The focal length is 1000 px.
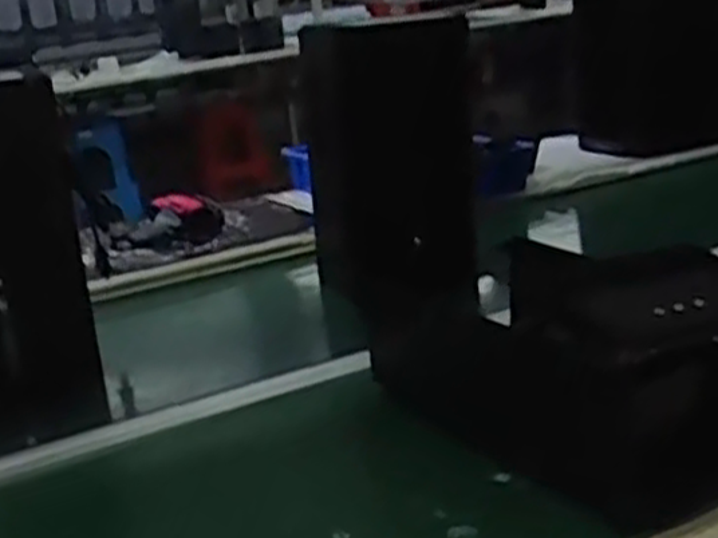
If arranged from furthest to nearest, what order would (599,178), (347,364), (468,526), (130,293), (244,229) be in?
(599,178) > (244,229) > (130,293) > (347,364) > (468,526)

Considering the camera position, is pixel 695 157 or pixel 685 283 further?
pixel 695 157

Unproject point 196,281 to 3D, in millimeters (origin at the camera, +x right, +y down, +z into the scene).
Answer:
(-237, 19, 1446)

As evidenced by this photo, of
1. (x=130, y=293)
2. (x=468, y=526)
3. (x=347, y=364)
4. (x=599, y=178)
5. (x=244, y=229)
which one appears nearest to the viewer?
(x=468, y=526)

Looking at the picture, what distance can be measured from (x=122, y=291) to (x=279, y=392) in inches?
19.37

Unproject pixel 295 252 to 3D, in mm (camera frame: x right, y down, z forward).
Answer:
(-93, -25, 1462)

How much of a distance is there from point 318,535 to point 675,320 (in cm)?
33.1

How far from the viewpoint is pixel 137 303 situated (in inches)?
56.82

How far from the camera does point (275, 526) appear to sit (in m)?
0.836

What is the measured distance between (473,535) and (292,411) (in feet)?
0.792

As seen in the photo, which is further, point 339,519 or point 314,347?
point 314,347

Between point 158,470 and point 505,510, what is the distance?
0.311 metres

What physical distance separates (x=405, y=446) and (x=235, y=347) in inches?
24.44

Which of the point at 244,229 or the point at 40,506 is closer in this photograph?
the point at 40,506

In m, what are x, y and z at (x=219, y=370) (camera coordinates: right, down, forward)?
(-0.210, 0.152, 1.491)

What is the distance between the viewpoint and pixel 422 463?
88.8 centimetres

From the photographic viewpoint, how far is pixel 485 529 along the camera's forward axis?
788 millimetres

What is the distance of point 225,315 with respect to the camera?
147.3 centimetres

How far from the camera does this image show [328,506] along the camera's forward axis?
0.822 m

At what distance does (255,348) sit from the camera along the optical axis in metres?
1.499

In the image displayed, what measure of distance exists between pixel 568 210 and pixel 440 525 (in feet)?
3.026

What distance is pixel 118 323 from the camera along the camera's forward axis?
4.735 ft

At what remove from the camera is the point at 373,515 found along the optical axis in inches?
31.88
